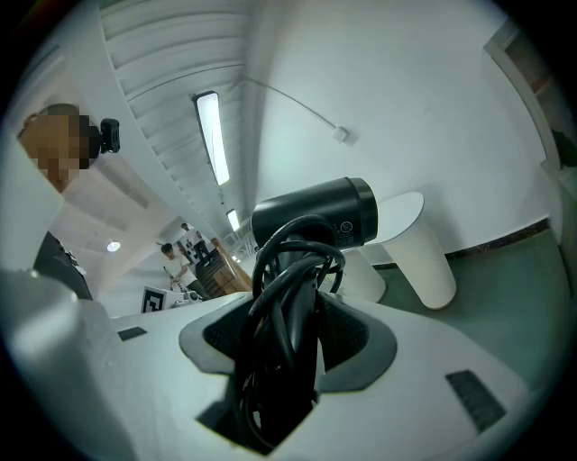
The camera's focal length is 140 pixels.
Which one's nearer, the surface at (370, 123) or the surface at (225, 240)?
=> surface at (370, 123)
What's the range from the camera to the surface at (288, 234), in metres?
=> 0.103
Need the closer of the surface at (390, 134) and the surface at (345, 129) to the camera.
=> surface at (390, 134)
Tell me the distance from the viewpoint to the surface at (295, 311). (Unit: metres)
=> 0.091
